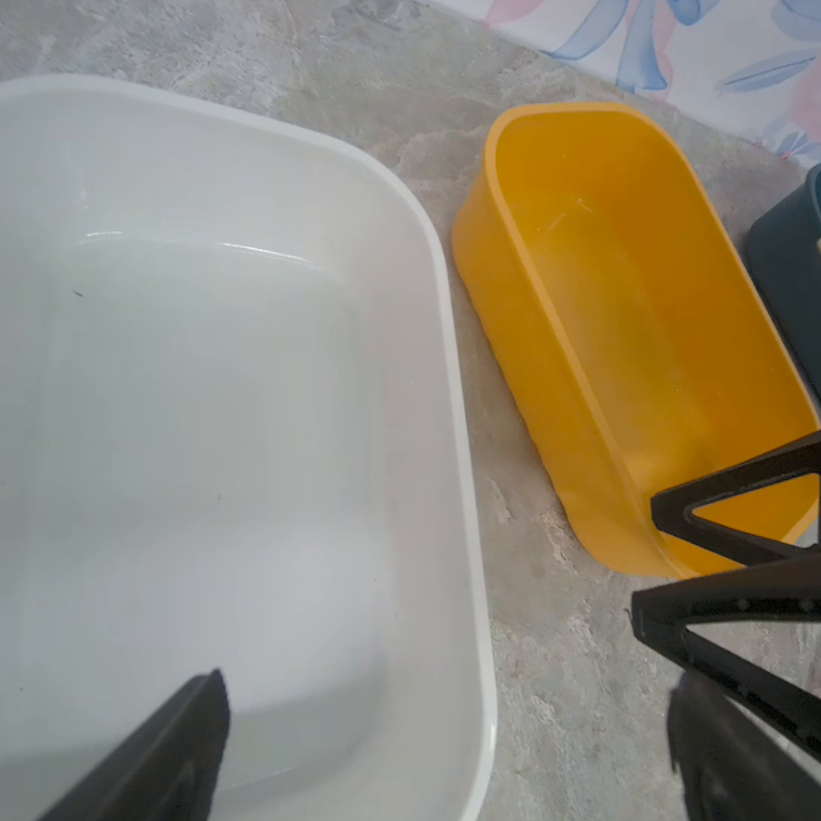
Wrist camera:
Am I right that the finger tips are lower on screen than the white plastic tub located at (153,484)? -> Yes.
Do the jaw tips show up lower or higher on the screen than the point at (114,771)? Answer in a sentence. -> The jaw tips are higher in the 2D image.
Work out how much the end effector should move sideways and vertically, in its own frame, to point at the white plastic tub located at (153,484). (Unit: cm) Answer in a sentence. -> It's 11.2 cm to the left and 2.5 cm down in the gripper's frame.
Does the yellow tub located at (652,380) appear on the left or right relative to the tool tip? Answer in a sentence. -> The side of the gripper that the yellow tub located at (652,380) is on is the right.
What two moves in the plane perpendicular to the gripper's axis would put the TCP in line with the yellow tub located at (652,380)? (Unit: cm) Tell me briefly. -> You'd move 14.0 cm to the right and 4.9 cm down.
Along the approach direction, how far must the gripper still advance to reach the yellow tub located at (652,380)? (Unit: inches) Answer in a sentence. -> The approach-axis offset between the TCP and the yellow tub located at (652,380) is 9.7 in.
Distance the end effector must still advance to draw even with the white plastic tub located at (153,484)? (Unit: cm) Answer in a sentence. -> Projected onto the approach axis, the distance from the fingertips to the white plastic tub located at (153,484) comes to 10.4 cm.
